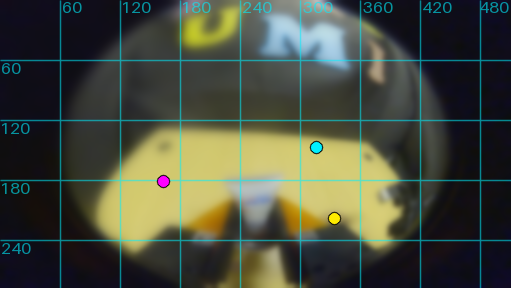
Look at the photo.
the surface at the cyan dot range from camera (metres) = 0.487
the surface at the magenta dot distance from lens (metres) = 0.283
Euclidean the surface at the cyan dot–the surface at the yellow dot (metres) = 0.338
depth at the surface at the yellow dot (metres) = 0.211
